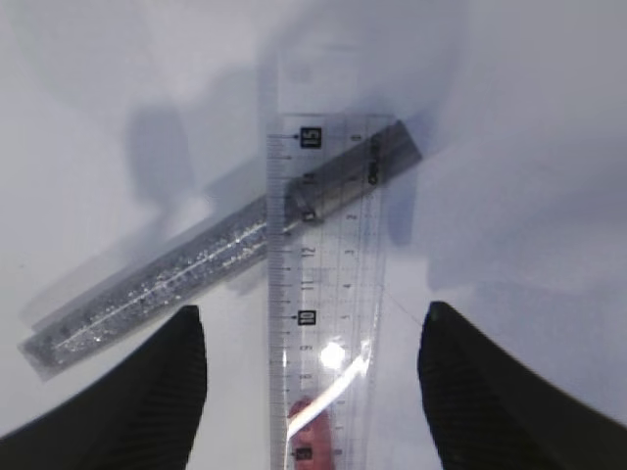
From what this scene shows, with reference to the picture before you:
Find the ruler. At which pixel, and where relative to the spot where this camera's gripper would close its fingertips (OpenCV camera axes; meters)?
(323, 324), offset (0.004, 0.008, 0.028)

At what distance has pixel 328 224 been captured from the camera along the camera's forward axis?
13.5 cm

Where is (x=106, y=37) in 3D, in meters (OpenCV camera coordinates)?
(-0.051, -0.043, 0.118)

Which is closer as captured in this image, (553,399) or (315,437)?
(553,399)

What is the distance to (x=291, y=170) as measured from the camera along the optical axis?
12.8cm

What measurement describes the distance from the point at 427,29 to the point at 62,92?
0.303 feet

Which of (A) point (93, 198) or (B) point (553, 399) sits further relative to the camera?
(A) point (93, 198)

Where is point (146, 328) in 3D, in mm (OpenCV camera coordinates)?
(-53, 35, 151)

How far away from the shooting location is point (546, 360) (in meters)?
0.153

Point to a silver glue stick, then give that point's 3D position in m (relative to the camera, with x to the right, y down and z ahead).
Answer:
(177, 279), at (-0.039, 0.018, 0.137)

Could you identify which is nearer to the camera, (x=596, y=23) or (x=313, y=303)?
(x=596, y=23)

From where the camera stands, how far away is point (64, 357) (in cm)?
14.4

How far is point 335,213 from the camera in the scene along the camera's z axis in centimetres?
13.4

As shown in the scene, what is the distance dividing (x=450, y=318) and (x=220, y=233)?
2.53 inches

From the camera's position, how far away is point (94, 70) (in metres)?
0.121

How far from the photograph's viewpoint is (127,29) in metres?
0.117

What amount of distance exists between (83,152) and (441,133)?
3.73 inches

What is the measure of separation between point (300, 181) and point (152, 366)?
0.061 m

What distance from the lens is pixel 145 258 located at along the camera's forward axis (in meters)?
0.141
